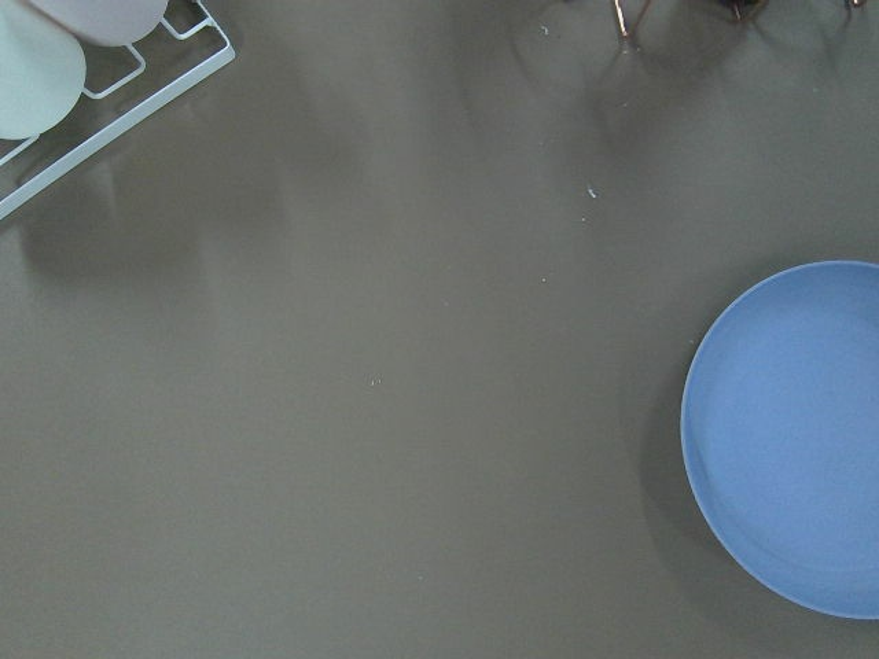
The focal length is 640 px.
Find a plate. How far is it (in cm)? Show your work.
Pixel: (779, 411)
Edge pixels: (780, 273), (780, 593)
Size in the image = 593 - 273 = 320 px
Physical size ≈ 20.2 cm
Distance = focal length * physical size / size in the image = 640 * 20.2 / 320 = 40.4 cm
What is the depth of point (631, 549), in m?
0.410
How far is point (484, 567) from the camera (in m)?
0.408
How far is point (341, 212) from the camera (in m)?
0.437
